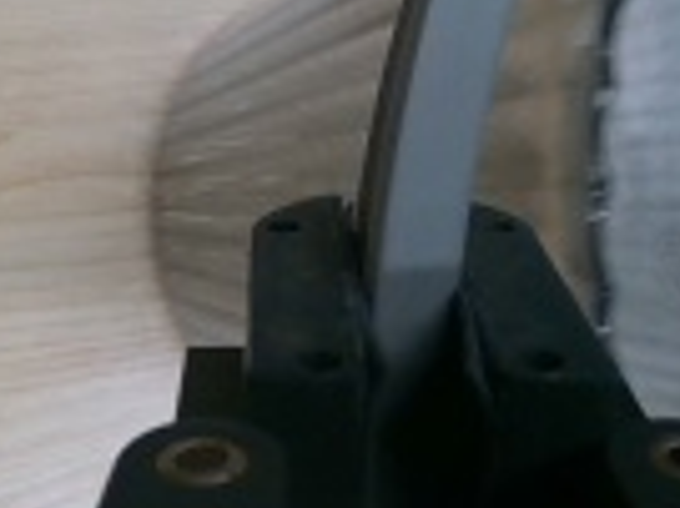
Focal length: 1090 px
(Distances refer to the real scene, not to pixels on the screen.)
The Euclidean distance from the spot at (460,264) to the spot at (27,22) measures 11 inches.
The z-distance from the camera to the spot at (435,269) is 4 inches.
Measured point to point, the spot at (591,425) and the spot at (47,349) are 12 inches apart.
